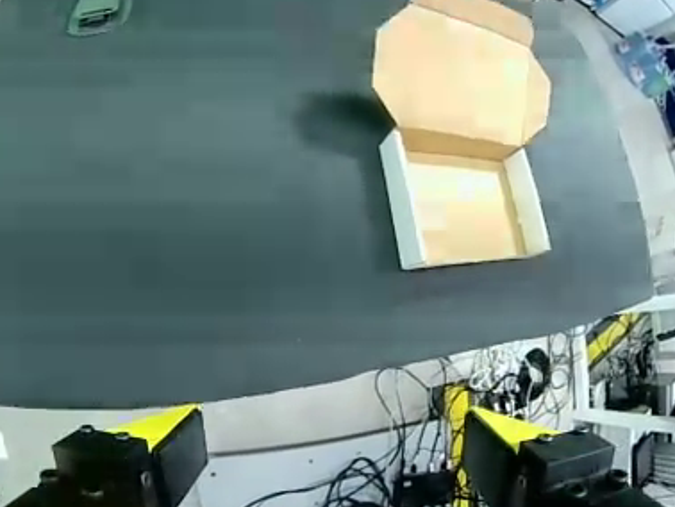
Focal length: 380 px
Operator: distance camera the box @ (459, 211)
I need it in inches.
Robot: 16.8 inches
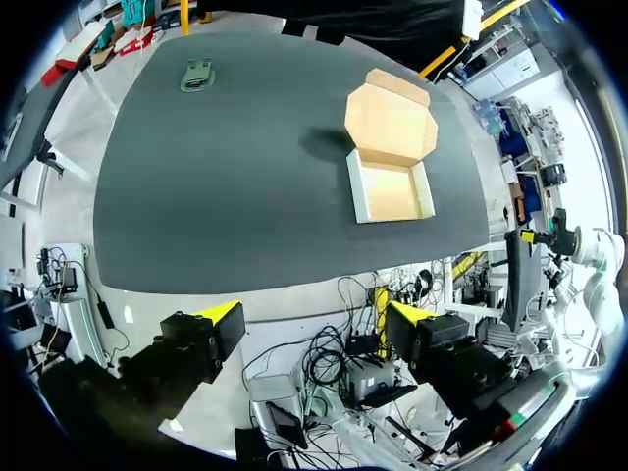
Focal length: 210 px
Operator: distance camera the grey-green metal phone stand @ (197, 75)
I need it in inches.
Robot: 11.9 inches
